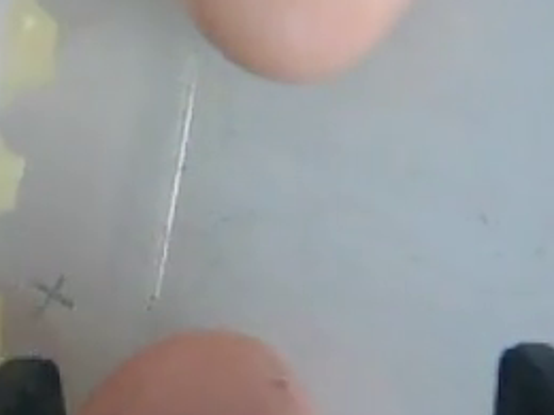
range to the spot at (527, 30) (inches)	6.7
the spot at (265, 367) range from camera (inches)	6.0
the spot at (512, 11) z distance from camera (inches)	6.8
nearer the camera, the spot at (437, 88) or the spot at (214, 9)	spot at (214, 9)
farther target (the spot at (344, 111), the spot at (269, 11))	spot at (344, 111)
